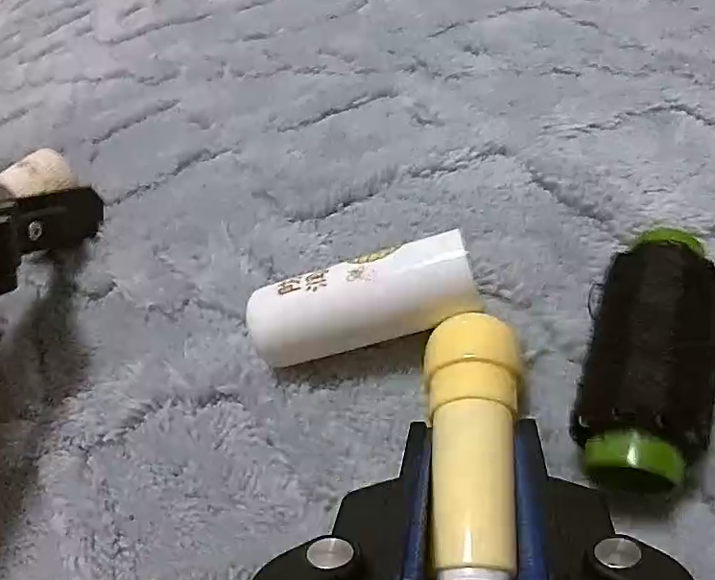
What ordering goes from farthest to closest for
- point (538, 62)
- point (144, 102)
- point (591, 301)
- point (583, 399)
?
point (144, 102), point (538, 62), point (591, 301), point (583, 399)

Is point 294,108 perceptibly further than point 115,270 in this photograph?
Yes

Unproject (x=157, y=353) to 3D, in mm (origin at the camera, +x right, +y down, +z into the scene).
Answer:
(-55, 17, 154)

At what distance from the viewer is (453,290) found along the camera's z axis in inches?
4.75

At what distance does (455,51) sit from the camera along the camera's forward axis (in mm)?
222

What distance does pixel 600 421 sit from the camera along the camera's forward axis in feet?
0.32

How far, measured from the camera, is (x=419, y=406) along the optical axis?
125 mm

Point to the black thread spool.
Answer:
(650, 350)

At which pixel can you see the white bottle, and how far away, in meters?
(362, 297), 0.126 meters

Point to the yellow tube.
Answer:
(469, 455)

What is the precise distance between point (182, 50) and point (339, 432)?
0.24 meters

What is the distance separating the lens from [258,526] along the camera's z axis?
11.5 centimetres

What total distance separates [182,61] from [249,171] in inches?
4.76

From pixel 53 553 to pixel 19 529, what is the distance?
1.5 cm

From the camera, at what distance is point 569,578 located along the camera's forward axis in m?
0.07

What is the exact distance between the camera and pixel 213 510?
12.0 centimetres

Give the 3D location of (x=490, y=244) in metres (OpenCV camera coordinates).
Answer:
(0.034, -0.012, 0.148)

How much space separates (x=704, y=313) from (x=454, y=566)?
2.63 inches

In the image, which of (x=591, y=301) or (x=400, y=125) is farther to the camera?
(x=400, y=125)

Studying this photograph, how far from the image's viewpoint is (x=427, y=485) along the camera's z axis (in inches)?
3.94
